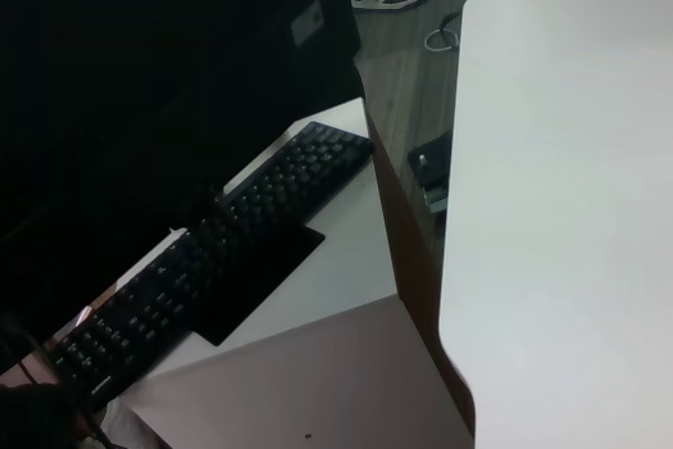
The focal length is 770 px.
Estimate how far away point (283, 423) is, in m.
0.89
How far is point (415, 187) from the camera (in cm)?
165.5
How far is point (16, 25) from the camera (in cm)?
58.7
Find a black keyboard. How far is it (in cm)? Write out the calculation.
Pixel: (253, 223)
Endpoints: (78, 395), (366, 138)
Size in pixels = √((366 − 78)² + (395 − 138)²) = 386 px
Actual size ≈ 40.6 cm
Distance from the camera = focal length × actual size ÷ size in pixels = 770 × 40.6 ÷ 386 = 81.0 cm
